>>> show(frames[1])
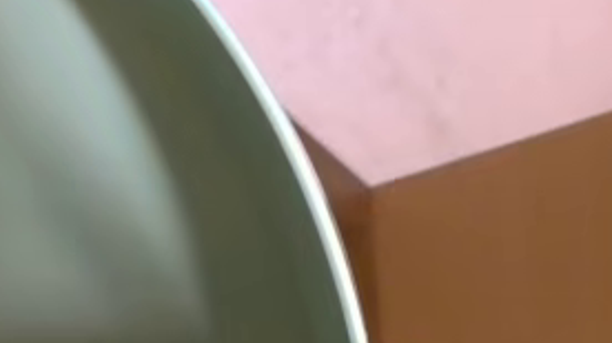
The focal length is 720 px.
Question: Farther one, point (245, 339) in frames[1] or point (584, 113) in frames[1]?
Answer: point (584, 113) in frames[1]

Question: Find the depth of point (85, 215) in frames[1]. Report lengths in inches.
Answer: 5.1 inches

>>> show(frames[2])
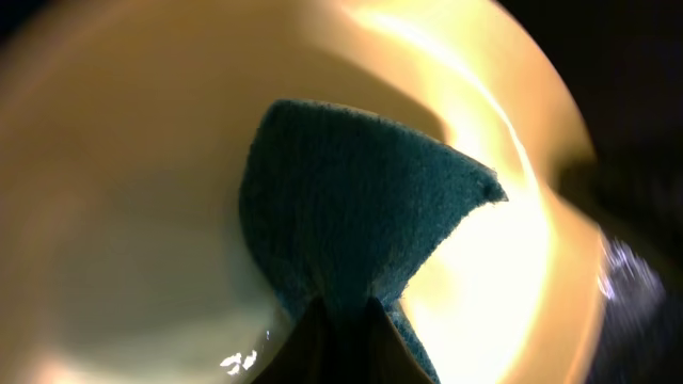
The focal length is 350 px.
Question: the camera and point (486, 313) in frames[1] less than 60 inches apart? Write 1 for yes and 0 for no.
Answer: 1

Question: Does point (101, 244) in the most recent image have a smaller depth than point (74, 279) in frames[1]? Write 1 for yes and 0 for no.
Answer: 1

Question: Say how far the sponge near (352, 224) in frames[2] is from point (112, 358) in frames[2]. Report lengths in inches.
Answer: 3.1 inches

